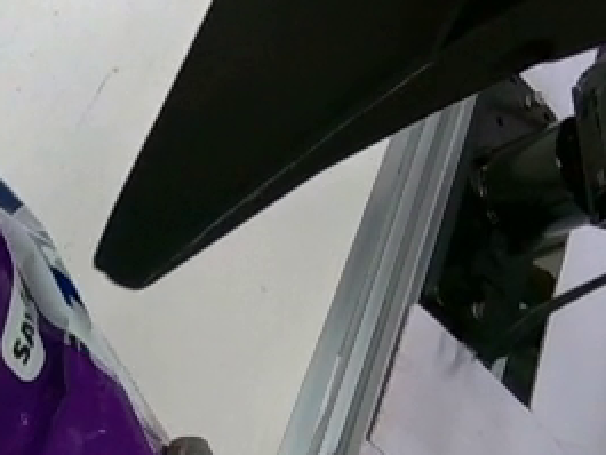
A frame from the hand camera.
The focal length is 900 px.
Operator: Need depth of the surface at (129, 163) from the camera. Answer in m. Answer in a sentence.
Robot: Measured from the camera, the surface at (129, 163) is 0.403 meters away.
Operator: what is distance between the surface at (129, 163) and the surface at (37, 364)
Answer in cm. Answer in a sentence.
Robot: The direct distance between the surface at (129, 163) and the surface at (37, 364) works out to 29.7 centimeters.
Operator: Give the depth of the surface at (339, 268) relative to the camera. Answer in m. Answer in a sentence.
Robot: From the viewpoint of this photo, the surface at (339, 268) is 0.474 meters away.
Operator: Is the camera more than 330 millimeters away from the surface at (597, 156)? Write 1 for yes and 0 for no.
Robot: 1
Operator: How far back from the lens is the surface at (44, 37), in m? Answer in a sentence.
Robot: In camera coordinates, the surface at (44, 37) has a depth of 0.393 meters.
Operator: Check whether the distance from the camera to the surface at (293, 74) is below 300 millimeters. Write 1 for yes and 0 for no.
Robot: 1
